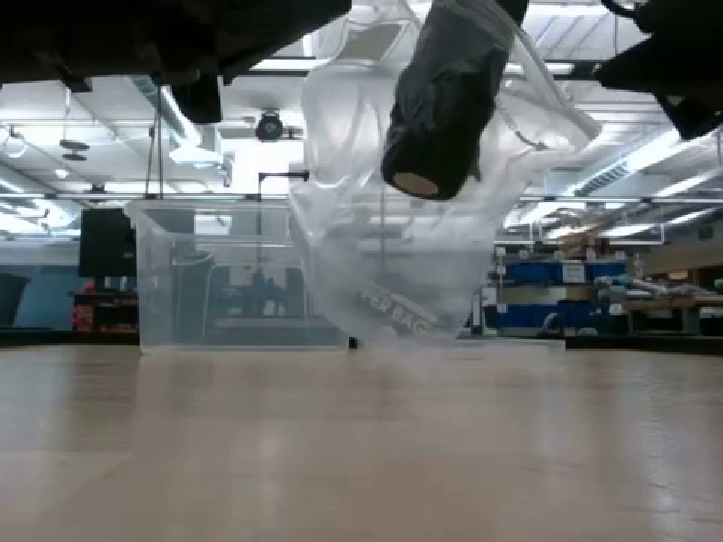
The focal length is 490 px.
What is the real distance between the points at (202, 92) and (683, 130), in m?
0.303
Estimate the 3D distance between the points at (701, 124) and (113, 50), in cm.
32.1
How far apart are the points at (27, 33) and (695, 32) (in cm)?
31.5
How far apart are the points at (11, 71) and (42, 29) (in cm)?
3.0
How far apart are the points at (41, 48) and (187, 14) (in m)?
0.066
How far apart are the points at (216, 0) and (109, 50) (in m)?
0.056
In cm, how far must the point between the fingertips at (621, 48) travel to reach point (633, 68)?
2.1
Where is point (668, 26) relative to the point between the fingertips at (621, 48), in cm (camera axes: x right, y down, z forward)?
0.6, 0.0, -2.1
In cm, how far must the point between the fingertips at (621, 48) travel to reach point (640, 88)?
3.2
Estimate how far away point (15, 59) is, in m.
0.218
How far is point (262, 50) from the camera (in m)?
0.251
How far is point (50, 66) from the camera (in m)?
0.223
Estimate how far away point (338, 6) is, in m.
0.249
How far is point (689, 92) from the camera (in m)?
0.247
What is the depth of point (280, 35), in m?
0.250
